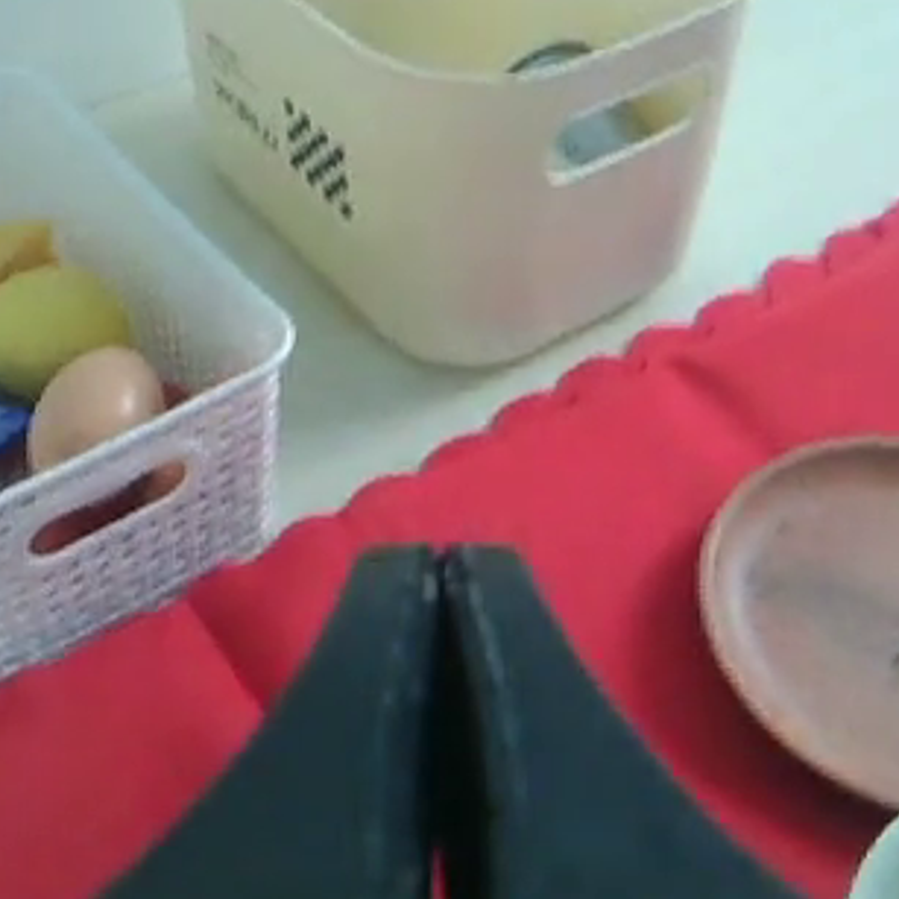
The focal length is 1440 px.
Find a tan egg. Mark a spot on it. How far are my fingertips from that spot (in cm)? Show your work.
Where the fingertips would meet: at (453, 650), depth ≈ 12.0 cm
Tan egg: at (103, 390), depth ≈ 46.8 cm
Forward = object depth - fingertip depth = 46.8 - 12.0 = 34.8 cm
Right of the fingertips ≈ -10.9 cm
Down from the fingertips ≈ 0.9 cm
Distance = √(forward² + right² + down²) = √(34.8² + (-10.9)² + 0.9²) = 36.5 cm
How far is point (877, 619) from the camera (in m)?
0.474
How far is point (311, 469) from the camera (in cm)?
53.5
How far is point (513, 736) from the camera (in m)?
0.086
